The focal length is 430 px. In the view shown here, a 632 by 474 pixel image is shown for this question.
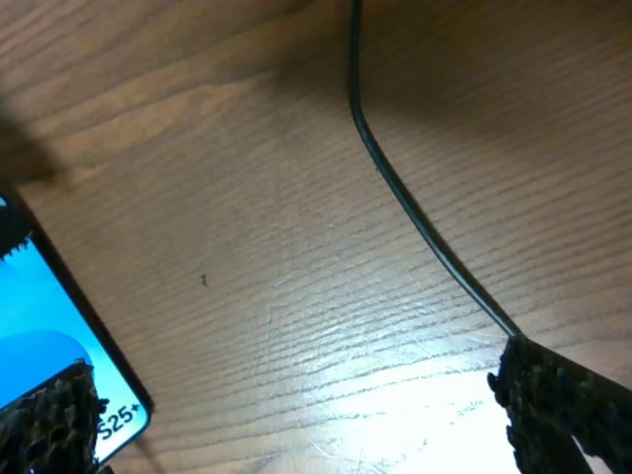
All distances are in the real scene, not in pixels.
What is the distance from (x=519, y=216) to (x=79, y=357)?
0.236 m

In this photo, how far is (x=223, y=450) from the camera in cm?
23.5

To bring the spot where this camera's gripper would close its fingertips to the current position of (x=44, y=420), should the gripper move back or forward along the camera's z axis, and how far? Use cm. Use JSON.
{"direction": "back", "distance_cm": 1.9}

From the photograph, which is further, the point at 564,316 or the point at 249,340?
the point at 249,340

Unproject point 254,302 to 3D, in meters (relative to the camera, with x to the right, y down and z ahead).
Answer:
(-0.032, 0.033, 0.218)

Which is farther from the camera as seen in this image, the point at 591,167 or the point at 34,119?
the point at 34,119

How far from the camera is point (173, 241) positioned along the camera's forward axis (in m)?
0.219

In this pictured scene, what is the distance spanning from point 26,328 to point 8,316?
0.49 inches

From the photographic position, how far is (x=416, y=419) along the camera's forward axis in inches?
8.48

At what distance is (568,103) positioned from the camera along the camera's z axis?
0.183 meters

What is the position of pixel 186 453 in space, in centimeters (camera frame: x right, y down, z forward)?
(-7.5, 12.4, 23.9)

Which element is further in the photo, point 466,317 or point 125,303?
point 125,303

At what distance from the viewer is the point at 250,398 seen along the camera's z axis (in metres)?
0.227

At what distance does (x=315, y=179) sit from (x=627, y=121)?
5.09 inches

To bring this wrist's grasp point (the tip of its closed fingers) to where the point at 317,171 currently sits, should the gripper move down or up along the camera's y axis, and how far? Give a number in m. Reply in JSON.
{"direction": "up", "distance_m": 0.065}

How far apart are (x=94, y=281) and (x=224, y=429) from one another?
4.34 inches

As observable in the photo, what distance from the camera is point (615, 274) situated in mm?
192

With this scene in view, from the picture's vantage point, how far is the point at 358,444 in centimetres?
22.2

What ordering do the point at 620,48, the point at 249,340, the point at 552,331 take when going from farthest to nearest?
the point at 249,340
the point at 552,331
the point at 620,48

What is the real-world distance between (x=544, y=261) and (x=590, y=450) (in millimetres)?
135

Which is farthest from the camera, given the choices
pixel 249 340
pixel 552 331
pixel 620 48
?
pixel 249 340

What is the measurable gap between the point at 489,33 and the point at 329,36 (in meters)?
0.067

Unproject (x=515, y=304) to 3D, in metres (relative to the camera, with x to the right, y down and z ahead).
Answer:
(0.089, 0.030, 0.200)

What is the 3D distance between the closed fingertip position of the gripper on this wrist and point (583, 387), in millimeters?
57

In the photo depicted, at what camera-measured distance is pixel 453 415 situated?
0.696 feet

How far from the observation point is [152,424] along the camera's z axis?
0.786 ft

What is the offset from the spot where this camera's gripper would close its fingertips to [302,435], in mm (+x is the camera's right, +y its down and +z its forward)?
(0, 71, 132)
